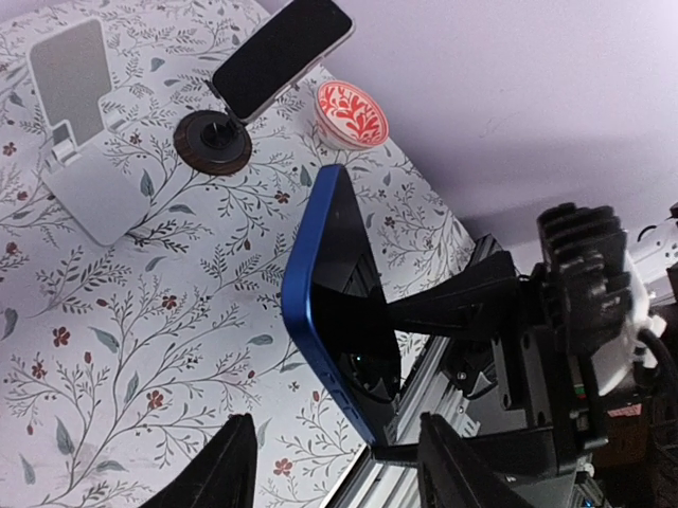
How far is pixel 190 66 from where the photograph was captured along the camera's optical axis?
16.31 inches

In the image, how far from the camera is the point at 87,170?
28.8 centimetres

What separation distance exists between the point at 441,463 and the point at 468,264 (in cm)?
55.0

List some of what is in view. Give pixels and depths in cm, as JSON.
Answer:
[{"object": "red patterned disc", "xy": [352, 113], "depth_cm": 50.8}, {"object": "round-based stand", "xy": [215, 143], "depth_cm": 37.5}, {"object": "dark phone", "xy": [281, 53], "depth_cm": 30.7}]

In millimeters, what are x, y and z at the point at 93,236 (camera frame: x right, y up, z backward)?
(-217, 11, -274)

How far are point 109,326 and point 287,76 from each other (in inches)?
10.78

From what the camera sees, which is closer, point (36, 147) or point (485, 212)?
point (36, 147)

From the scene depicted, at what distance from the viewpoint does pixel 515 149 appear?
1.756ft

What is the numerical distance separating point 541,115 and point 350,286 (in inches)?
20.83

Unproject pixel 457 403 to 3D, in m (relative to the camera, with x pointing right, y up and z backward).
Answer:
(0.162, -0.206, -0.434)

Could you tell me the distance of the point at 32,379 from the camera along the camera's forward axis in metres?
0.205

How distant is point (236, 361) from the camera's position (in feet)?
1.023

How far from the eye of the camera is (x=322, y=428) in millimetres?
328

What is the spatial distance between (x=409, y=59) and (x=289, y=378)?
19.95 inches

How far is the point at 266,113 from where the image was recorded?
17.88 inches

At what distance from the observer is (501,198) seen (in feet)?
1.976

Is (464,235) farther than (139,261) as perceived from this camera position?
Yes

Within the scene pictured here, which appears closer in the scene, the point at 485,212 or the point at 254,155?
the point at 254,155
